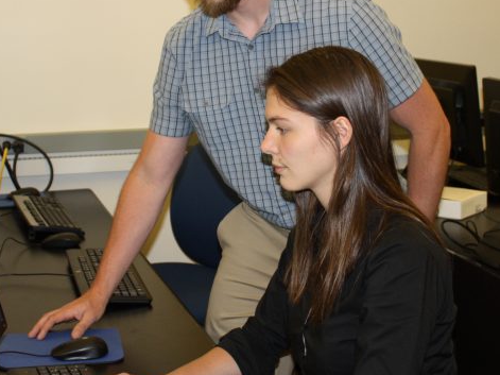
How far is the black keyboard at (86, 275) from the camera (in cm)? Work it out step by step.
Edges: (67, 265), (151, 296)
Actual span ≈ 21.9 cm
Apparent span = √((151 − 67)² + (296 − 265)²) = 90 px
Focal length ≈ 780 px
Distance from the camera = focal length × actual span / apparent span = 780 × 21.9 / 90 = 189.8 cm
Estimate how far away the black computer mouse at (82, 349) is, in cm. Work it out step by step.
Edges: (50, 351), (108, 348)
Actual span ≈ 10.9 cm
Apparent span = √((108 − 50)² + (351 − 348)²) = 58 px
Distance from the camera = focal length × actual span / apparent span = 780 × 10.9 / 58 = 146.6 cm
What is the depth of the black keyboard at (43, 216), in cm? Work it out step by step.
Edges: (12, 194), (83, 238)
Actual span ≈ 26.0 cm
Apparent span = √((83 − 12)² + (238 − 194)²) = 84 px
Distance from the camera = focal length × actual span / apparent span = 780 × 26.0 / 84 = 241.4 cm
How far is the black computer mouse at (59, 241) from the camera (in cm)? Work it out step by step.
Edges: (41, 240), (83, 240)
Actual span ≈ 11.9 cm
Apparent span = 83 − 41 = 42 px
Distance from the camera = focal length × actual span / apparent span = 780 × 11.9 / 42 = 221.0 cm
